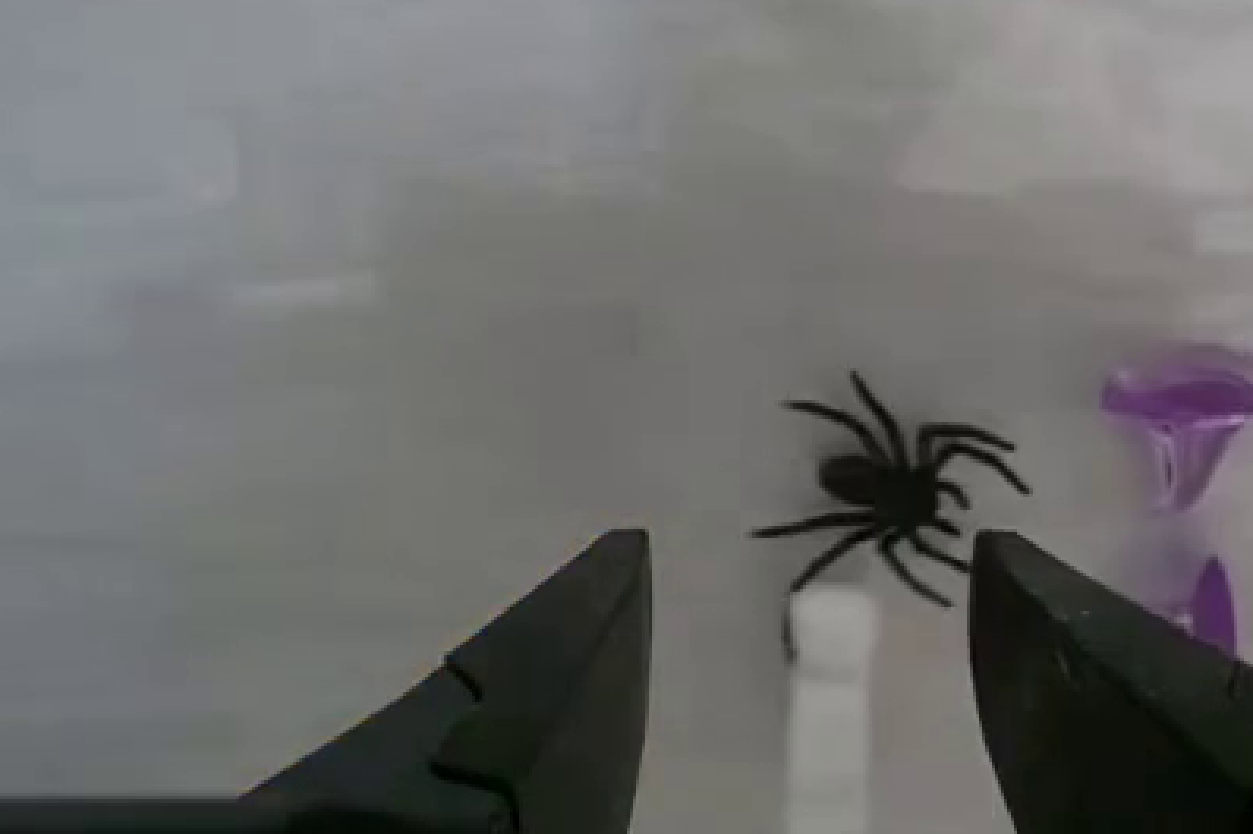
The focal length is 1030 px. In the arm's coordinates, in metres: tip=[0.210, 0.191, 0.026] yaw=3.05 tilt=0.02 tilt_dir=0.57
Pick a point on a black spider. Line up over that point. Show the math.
Black spider: at (889, 489)
Spot straight below the gripper: (815, 473)
Offset right in the image ≈ 0.010 m
Offset up in the image ≈ -0.002 m
Image right, in the arm's axes = (cos(yaw), sin(yaw)) = (cos(3.05), sin(3.05)) = (-0.996, 0.091)
Image up, in the arm's axes = (-sin(yaw), cos(yaw)) = (-0.091, -0.996)
Move = offset right · image right + offset up · image up = 0.010 · (-0.996, 0.091) + (-0.002) · (-0.091, -0.996) = (-0.010, 0.003) m
Goal = tip + move = (0.210, 0.191) + (-0.010, 0.003) = (0.200, 0.194) m
Length of the move = √((-0.010)² + 0.003²) = 0.010 m
Lined up before the move (within 0.02 m)? 0.010 < 0.02, so yes
